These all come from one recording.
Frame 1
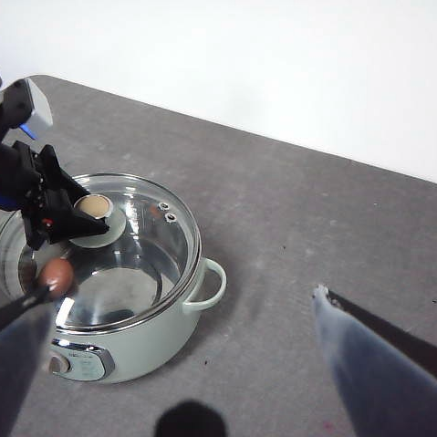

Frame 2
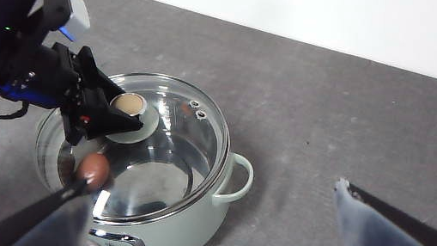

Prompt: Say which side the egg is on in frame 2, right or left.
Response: left

